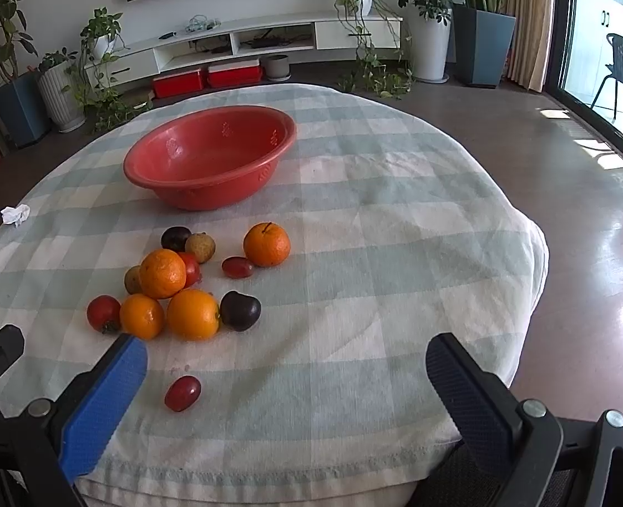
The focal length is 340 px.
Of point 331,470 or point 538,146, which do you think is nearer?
point 331,470

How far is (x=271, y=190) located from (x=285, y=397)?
8.97 inches

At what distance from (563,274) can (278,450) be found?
1081 millimetres

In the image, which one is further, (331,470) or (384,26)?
(384,26)

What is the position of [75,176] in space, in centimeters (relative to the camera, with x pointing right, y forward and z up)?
(-36.1, 42.2, 11.6)

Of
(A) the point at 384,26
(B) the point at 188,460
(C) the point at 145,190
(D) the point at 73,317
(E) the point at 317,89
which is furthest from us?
(A) the point at 384,26

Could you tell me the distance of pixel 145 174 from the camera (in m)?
0.34

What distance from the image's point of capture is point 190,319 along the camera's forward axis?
0.22 meters

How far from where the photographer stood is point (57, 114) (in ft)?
5.62

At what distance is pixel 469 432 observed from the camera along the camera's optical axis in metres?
0.08

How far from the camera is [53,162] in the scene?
156.6 centimetres

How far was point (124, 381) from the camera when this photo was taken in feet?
0.28

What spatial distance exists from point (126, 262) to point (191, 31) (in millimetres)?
2089

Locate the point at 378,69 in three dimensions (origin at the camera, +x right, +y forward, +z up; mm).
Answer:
(415, 1791, 1085)

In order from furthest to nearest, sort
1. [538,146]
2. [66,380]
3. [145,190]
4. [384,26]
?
[384,26] > [538,146] > [145,190] > [66,380]

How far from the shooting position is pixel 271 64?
6.294ft

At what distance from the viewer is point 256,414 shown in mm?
197

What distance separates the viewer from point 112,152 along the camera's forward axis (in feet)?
1.54

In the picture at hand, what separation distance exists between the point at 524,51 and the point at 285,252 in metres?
2.58

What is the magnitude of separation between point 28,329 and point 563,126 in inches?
93.78

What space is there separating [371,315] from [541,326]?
0.80 meters

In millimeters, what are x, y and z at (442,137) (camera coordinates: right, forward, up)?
(191, 442, 162)

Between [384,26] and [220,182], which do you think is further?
[384,26]
